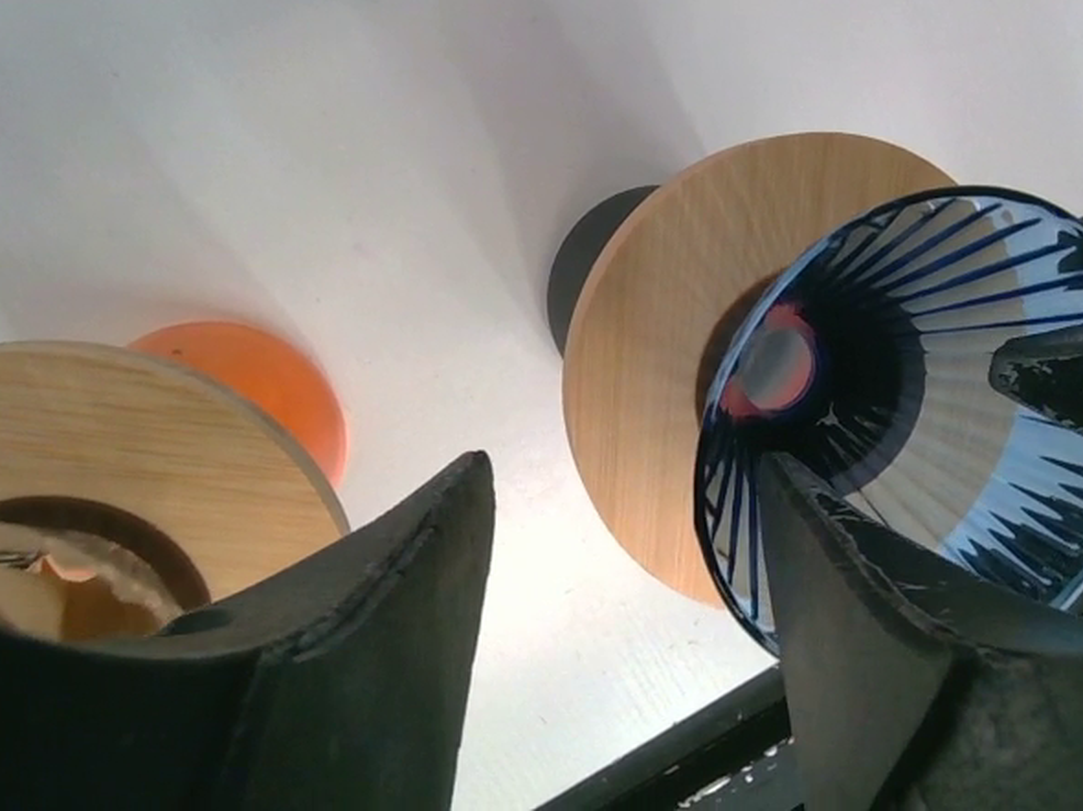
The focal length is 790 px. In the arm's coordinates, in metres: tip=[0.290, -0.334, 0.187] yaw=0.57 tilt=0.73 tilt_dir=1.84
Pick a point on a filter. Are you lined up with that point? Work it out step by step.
Filter: at (968, 268)
Going straight down, the gripper lands at: (589, 425)
Gap right in the image ≈ 0.070 m
Gap up in the image ≈ 0.036 m
Image right, in the arm's axes = (cos(yaw), sin(yaw)) = (cos(0.57), sin(0.57)) = (0.842, 0.540)
Image up, in the arm's axes = (-sin(yaw), cos(yaw)) = (-0.540, 0.842)
Move = gap right × image right + gap up × image up = 0.070 × (0.842, 0.540) + 0.036 × (-0.540, 0.842) = (0.040, 0.068) m
Goal = tip + move = (0.290, -0.334) + (0.040, 0.068) = (0.330, -0.266) m
Length of the move = √(0.040² + 0.068²) = 0.079 m
Lined up (within 0.02 m)? 0.079 ≥ 0.02, so no
